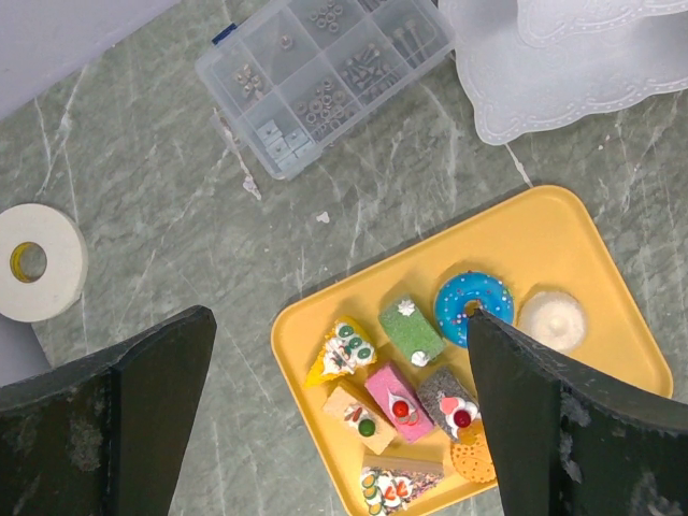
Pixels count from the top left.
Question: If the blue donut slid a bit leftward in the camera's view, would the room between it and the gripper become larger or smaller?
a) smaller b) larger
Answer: a

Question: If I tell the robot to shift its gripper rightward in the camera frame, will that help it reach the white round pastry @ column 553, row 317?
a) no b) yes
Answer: b

